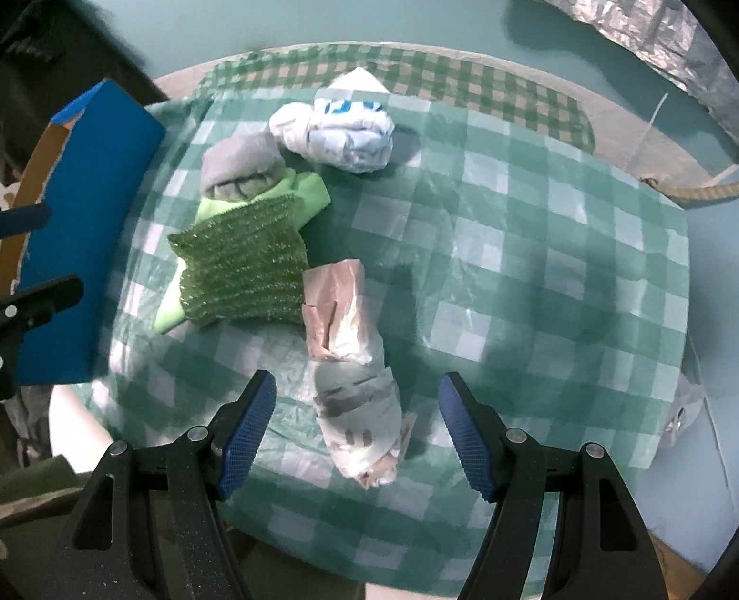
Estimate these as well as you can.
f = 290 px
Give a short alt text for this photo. Gripper above crumpled bundles on a table
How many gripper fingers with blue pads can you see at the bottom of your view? There are two gripper fingers with blue pads.
Is the pink-and-white sock roll at pixel x=352, y=361 more remote from the camera than the point at x=283, y=141? Yes or no? no
Looking at this photo, what's the depth of the point at x=283, y=455, in cm? 17.9 cm
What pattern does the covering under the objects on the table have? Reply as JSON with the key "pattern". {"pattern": "checked"}
